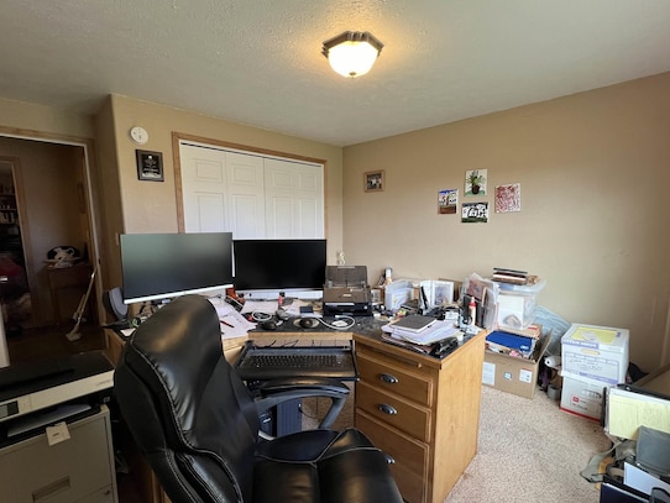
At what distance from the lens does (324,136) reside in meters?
3.73

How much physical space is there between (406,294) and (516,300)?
3.72ft

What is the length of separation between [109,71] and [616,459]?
374 centimetres

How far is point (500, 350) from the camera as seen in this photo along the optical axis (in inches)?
101

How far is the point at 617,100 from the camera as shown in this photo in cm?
234

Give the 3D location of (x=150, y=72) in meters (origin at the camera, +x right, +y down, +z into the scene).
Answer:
(-1.22, -1.18, 2.12)

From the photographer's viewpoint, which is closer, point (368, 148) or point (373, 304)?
point (373, 304)

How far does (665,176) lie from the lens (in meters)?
2.19

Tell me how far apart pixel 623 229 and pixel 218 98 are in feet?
10.7

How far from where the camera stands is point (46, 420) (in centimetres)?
112

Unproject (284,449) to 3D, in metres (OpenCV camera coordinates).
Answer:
(-0.19, 0.77, 1.18)

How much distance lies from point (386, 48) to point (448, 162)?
165cm

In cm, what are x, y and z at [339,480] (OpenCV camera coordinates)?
(1, 78, 103)

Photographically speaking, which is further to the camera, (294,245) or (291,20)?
(294,245)

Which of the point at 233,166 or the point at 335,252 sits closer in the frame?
the point at 233,166

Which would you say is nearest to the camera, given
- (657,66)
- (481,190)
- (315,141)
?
(657,66)

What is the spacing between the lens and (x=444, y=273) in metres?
3.33

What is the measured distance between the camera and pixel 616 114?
235cm

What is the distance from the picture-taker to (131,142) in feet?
8.39

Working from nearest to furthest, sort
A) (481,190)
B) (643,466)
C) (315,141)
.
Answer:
(643,466)
(481,190)
(315,141)

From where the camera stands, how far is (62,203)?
4141 mm

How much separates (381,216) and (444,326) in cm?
241

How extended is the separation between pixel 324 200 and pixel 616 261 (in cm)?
294
